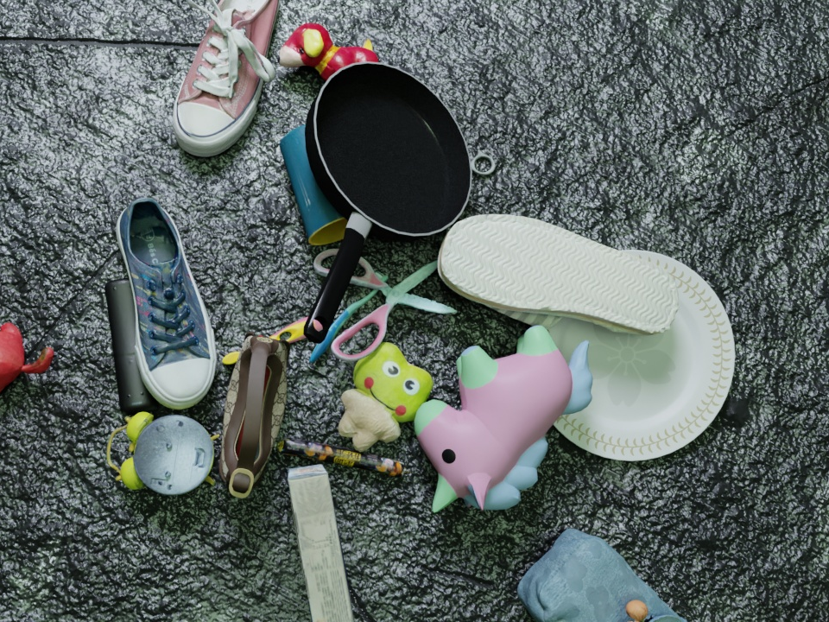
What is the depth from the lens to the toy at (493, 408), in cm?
85.1
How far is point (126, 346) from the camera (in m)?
0.861
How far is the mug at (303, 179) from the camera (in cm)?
89.4
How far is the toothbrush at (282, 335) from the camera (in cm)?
89.2
